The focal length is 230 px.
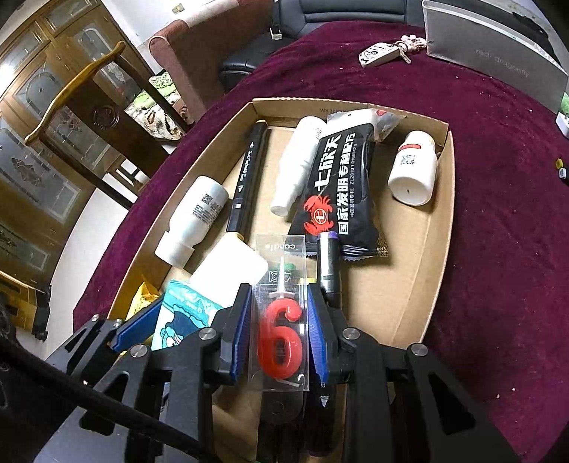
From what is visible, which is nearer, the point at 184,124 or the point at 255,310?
the point at 255,310

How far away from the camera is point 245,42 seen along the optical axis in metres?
1.050

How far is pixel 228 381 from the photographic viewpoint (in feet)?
0.211

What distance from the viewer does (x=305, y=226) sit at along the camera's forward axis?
0.149m

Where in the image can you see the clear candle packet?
(280,324)

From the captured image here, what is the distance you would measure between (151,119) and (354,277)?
1.940m

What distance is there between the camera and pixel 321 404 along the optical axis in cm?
10.0

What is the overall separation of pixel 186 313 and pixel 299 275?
0.228 feet

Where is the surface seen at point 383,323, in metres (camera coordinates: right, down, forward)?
(0.063, 0.057, 0.127)

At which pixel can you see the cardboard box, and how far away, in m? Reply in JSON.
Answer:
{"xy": [430, 249], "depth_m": 0.125}

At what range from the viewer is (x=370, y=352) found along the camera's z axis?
0.068 metres

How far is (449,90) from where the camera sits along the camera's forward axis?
20.0 centimetres

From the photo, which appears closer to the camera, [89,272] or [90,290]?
[90,290]

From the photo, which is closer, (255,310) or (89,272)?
(255,310)

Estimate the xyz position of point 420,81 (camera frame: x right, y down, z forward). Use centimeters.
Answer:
(18.6, -20.2, 22.0)

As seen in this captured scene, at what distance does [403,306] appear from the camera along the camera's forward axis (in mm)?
128

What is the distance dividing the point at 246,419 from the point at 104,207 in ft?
7.823

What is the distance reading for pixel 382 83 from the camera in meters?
0.234

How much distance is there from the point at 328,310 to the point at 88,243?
239.9 centimetres
